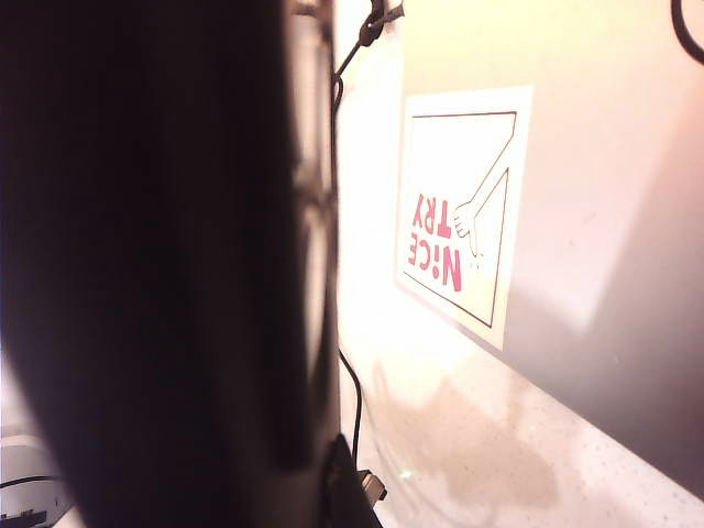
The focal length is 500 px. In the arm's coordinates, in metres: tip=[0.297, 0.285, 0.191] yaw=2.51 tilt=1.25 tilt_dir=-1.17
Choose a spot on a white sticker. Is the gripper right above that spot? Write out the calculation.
White sticker: at (462, 221)
Spot straight below the gripper: (646, 411)
Offset right in the image ≈ -0.082 m
Offset up in the image ≈ 0.050 m
Image right, in the arm's axes = (cos(yaw), sin(yaw)) = (cos(2.51), sin(2.51)) = (-0.807, 0.590)
Image up, in the arm's axes = (-sin(yaw), cos(yaw)) = (-0.590, -0.807)
Move = offset right × image right + offset up × image up = -0.082 × (-0.807, 0.590) + 0.050 × (-0.590, -0.807) = (0.037, -0.089) m
New position = tip + move = (0.297, 0.285) + (0.037, -0.089) = (0.334, 0.196) m
Distance to move = √(0.037² + (-0.089)²) = 0.096 m
Lined up (within 0.02 m)? 0.096 ≥ 0.02, so no
